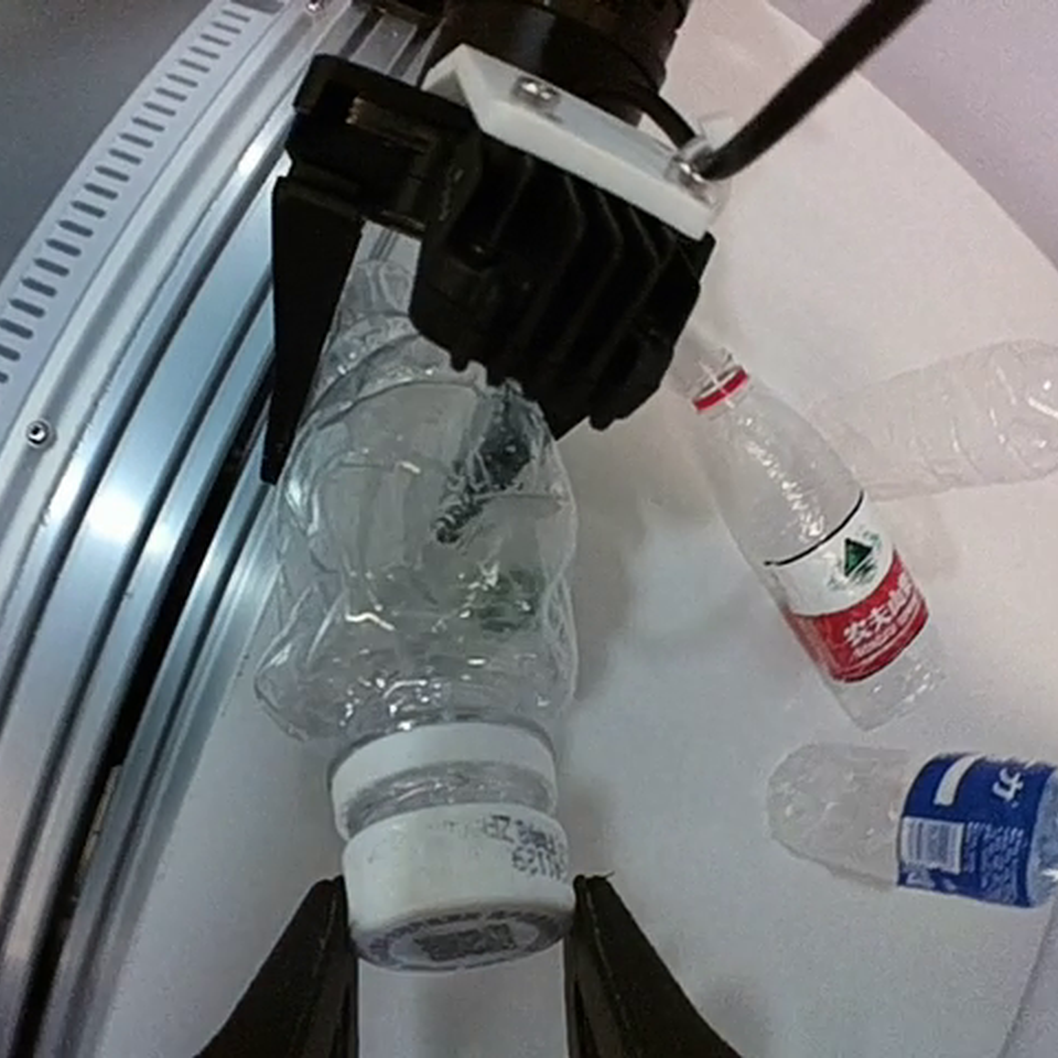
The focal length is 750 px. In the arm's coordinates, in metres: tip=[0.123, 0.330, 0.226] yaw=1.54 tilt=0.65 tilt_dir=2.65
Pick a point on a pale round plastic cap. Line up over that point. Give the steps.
Pale round plastic cap: at (459, 887)
Going straight down, the gripper lands at: (459, 913)
Error right in the image ≈ -0.004 m
Error up in the image ≈ 0.009 m
Image right, in the arm's axes = (cos(yaw), sin(yaw)) = (cos(1.54), sin(1.54)) = (0.031, 1.000)
Image up, in the arm's axes = (-sin(yaw), cos(yaw)) = (-1.000, 0.031)
Move = error right × image right + error up × image up = -0.004 × (0.031, 1.000) + 0.009 × (-1.000, 0.031) = (-0.009, -0.004) m
Goal = tip + move = (0.123, 0.330) + (-0.009, -0.004) = (0.114, 0.326) m
Length of the move = √((-0.009)² + (-0.004)²) = 0.010 m
Lined up before the move (within 0.02 m)? 0.010 < 0.02, so yes
